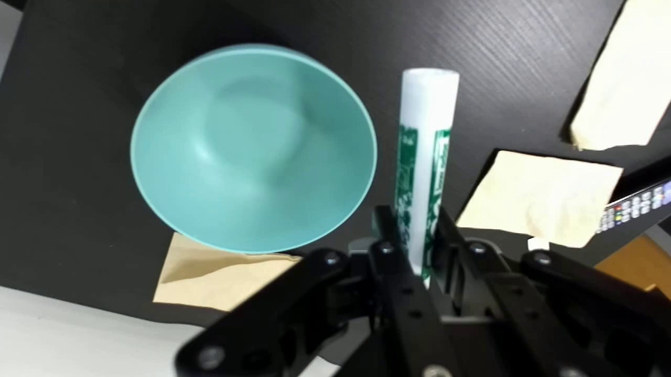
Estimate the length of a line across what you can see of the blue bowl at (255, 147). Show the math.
Real size ≈ 16.9 cm
Edges: (149, 97), (360, 202)
Size in pixels = sqrt((360 - 149)^2 + (202 - 97)^2) = 236 px
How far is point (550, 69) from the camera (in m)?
0.348
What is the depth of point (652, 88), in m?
0.376
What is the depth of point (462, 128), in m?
0.371
